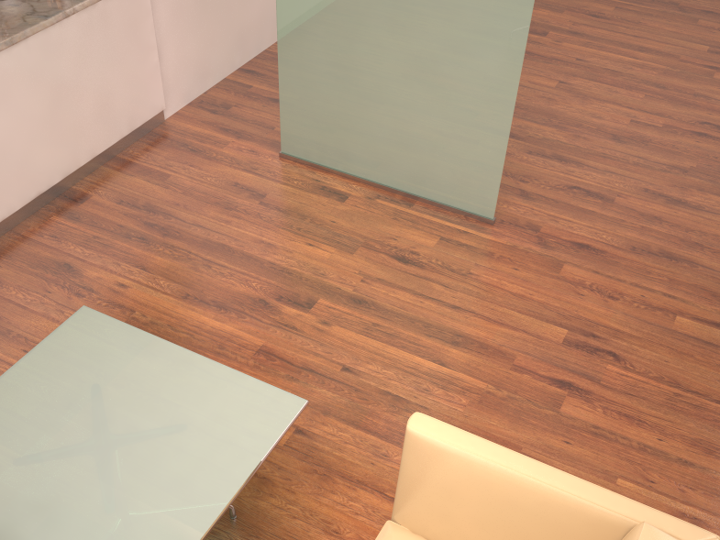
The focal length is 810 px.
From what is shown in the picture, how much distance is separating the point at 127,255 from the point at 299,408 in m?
1.82

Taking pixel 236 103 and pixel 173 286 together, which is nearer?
pixel 173 286

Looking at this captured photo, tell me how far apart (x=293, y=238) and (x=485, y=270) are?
3.24ft

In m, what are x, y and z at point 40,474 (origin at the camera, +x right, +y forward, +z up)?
(-0.94, 2.33, -0.60)

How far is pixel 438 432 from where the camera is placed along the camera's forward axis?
2.21 metres

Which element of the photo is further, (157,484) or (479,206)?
(479,206)

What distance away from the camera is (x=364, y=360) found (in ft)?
11.6

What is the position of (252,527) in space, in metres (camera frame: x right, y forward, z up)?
(-0.39, 2.85, -0.93)

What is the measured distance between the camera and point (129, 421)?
2.50 meters

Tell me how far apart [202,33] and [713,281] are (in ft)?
10.8

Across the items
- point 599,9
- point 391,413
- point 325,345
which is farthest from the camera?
point 599,9

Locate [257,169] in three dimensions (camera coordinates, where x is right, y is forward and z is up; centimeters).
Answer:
(-59, 468, 57)

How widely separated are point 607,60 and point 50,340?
457cm

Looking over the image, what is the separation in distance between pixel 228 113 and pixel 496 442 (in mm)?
2912

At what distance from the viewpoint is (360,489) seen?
9.83 feet

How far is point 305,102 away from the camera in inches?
177

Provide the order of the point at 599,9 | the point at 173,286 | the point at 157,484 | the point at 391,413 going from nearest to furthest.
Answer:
the point at 157,484, the point at 391,413, the point at 173,286, the point at 599,9

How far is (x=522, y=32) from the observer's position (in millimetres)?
3720

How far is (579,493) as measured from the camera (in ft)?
6.79

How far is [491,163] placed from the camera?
13.7 ft

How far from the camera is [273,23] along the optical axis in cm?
587

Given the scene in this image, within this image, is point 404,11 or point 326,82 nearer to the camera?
point 404,11

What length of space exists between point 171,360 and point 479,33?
2.12 meters
